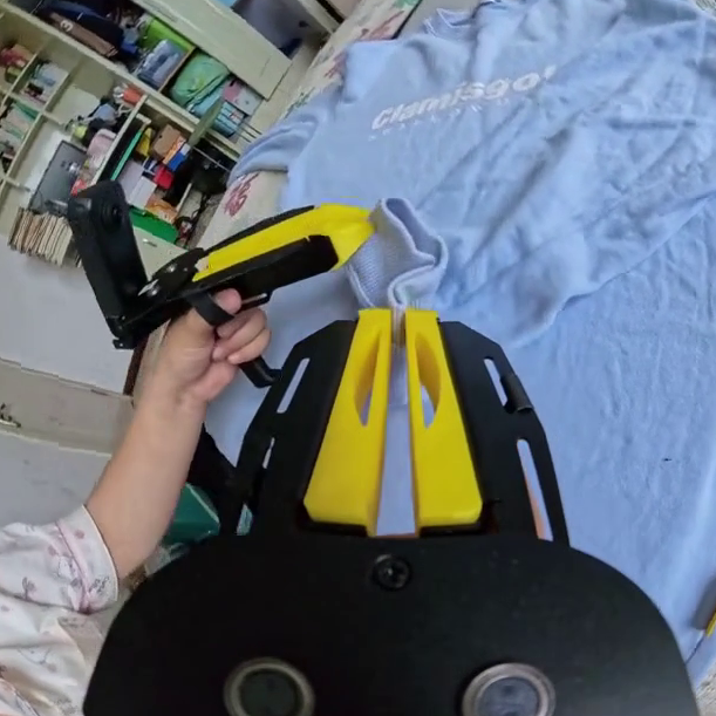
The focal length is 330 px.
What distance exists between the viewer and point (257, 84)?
3030 mm

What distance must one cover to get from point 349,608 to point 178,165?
4.355 metres

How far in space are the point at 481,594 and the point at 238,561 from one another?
0.137 ft

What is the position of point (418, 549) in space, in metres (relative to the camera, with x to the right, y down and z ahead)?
(0.010, 0.034, 0.052)

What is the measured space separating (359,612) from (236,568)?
0.022 metres

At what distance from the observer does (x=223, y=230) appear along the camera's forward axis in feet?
3.506

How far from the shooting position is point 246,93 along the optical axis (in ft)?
10.092

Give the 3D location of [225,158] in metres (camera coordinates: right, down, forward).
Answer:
(-1.596, -2.252, 3.259)

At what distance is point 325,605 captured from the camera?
0.046 m

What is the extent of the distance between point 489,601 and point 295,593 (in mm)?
32

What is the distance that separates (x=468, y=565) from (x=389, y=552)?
0.014 meters

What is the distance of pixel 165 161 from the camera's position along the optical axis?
303.7 centimetres

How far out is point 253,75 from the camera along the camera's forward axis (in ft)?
9.683

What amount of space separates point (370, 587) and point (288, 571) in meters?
0.014

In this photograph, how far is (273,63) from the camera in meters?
3.010

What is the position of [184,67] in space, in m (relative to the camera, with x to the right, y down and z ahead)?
(-2.116, -3.214, 2.589)

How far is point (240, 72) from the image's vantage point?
2.844 m

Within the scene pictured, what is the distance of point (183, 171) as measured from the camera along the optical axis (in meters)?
3.291
